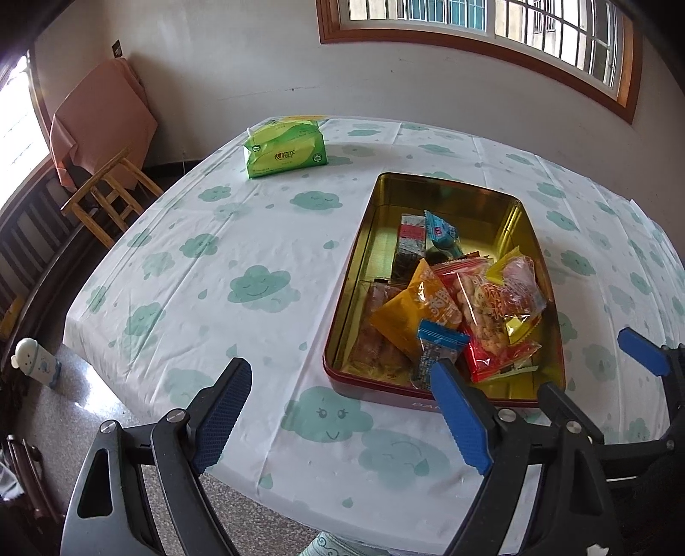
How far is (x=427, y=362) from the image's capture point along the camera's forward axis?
0.170 metres

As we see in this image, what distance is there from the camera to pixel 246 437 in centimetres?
17.3

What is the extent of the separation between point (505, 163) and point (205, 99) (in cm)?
175.3

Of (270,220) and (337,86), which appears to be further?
(337,86)

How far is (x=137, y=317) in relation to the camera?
247 mm

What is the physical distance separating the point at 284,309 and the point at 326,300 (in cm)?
4.0

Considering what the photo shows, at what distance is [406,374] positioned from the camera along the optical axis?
0.609 ft

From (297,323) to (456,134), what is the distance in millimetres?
549

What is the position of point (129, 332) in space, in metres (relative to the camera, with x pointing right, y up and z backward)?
(-0.249, -0.049, -0.235)

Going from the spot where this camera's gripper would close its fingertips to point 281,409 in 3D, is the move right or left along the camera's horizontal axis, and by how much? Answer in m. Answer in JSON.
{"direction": "left", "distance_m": 0.045}

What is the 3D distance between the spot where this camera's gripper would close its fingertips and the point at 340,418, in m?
0.078

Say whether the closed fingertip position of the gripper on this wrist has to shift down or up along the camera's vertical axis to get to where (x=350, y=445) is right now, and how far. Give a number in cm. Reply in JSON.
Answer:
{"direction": "down", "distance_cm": 7.7}

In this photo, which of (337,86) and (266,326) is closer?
(266,326)

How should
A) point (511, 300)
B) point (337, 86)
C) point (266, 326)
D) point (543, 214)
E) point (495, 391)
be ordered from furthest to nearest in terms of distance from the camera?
point (337, 86)
point (543, 214)
point (266, 326)
point (495, 391)
point (511, 300)

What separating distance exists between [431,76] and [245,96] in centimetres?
101.7

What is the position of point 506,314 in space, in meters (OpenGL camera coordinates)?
(0.115, -0.017, -0.157)

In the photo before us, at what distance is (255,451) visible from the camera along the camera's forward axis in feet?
0.545

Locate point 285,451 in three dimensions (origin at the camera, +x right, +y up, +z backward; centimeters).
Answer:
(-4.1, -11.8, -16.6)

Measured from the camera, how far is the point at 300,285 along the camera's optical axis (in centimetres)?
25.6

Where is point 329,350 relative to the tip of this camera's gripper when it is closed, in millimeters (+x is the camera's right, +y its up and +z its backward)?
(-7, -3, -34)

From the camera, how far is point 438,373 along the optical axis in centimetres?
10.0

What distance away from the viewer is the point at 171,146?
1579 millimetres

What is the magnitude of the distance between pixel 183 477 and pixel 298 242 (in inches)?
10.56

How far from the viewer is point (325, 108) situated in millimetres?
1108

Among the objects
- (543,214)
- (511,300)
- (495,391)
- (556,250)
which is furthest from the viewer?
(543,214)

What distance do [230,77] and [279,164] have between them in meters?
1.360

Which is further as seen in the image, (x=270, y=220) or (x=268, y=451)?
(x=270, y=220)
